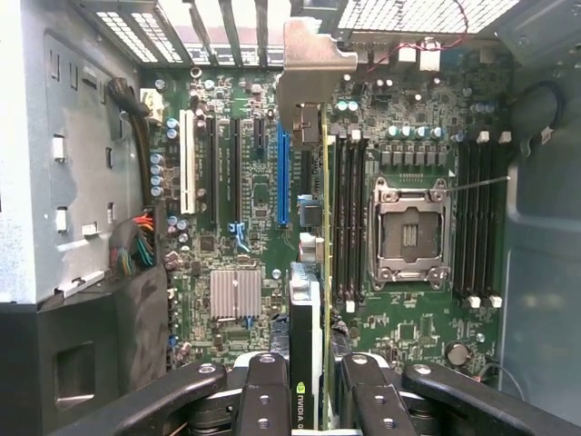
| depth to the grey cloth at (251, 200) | Grey cloth not found |
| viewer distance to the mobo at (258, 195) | 31.6 cm |
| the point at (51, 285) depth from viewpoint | 18.2 cm |
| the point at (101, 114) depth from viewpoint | 23.8 cm |
